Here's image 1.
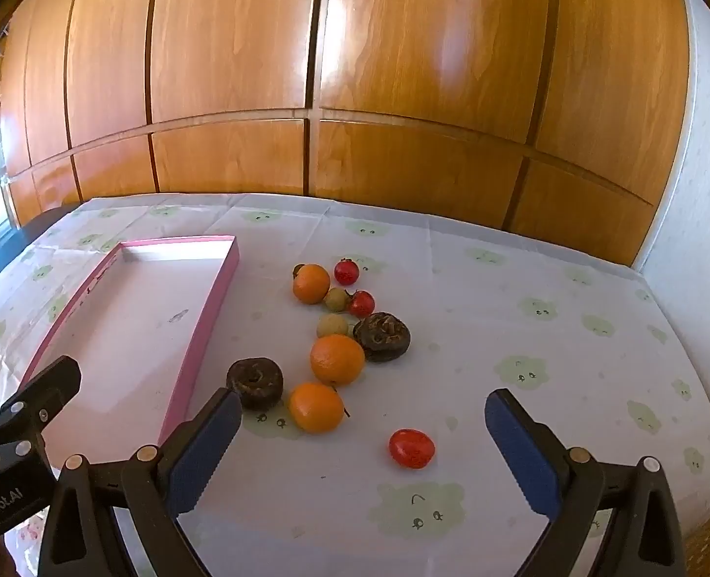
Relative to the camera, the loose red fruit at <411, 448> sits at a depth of 17.5 cm.
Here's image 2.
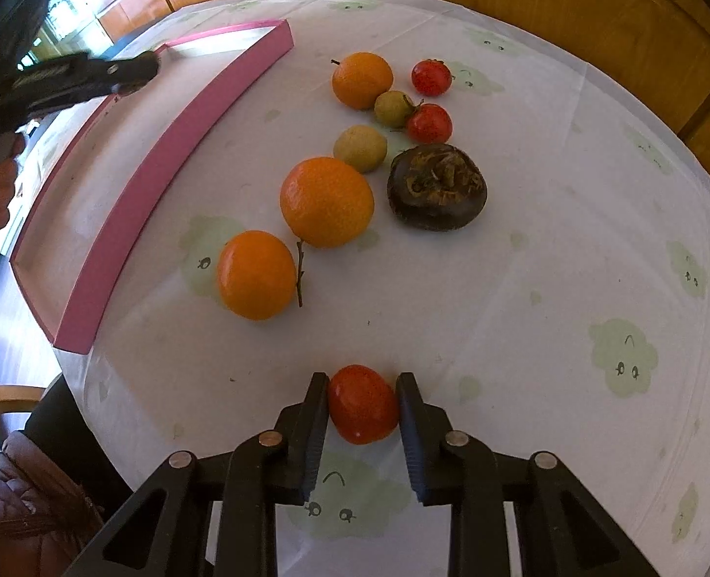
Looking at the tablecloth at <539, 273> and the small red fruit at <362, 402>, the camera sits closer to the small red fruit.
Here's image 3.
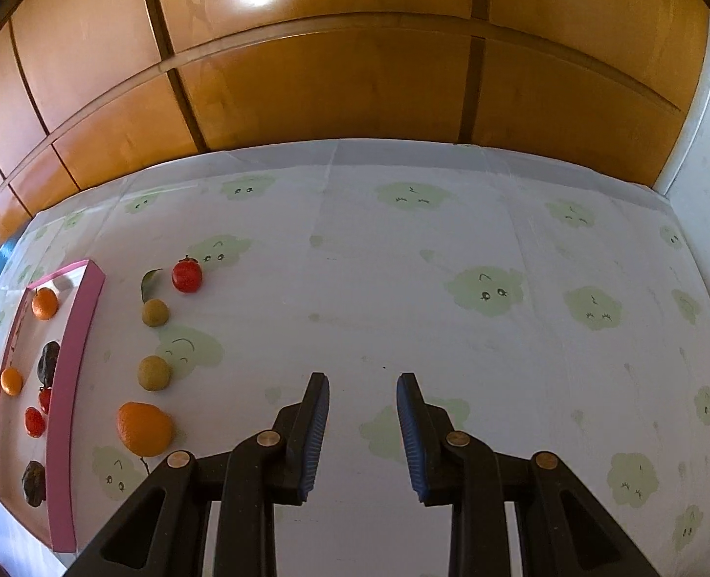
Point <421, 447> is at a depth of 7.3 cm.
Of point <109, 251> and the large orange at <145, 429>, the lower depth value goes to the large orange at <145, 429>.
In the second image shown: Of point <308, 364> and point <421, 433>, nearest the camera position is point <421, 433>.
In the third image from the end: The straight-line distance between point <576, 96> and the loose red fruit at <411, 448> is 59.7 cm.
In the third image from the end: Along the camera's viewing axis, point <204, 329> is 24.1 cm out.
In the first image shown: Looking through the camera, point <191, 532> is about 12.1 cm away.
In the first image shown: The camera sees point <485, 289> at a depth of 35.9 cm.
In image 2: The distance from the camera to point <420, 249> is 14.3 cm.
